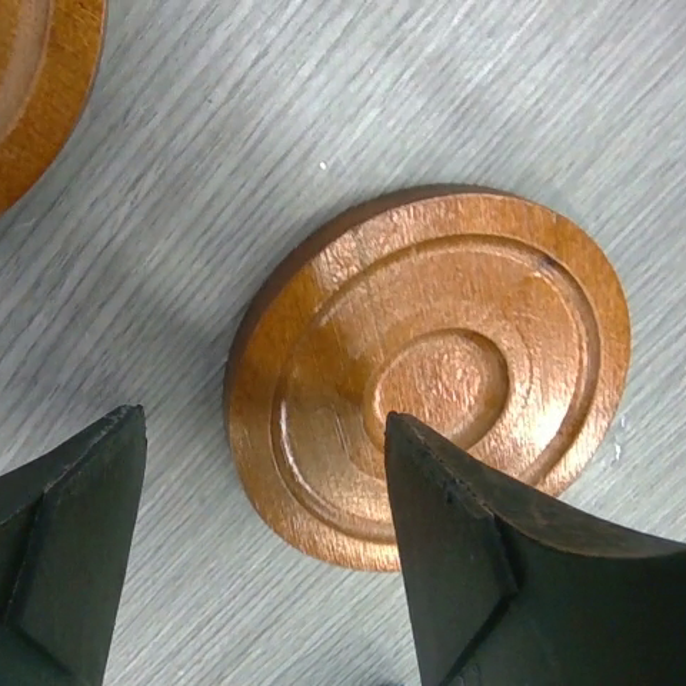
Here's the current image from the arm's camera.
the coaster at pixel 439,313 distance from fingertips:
5.0 cm
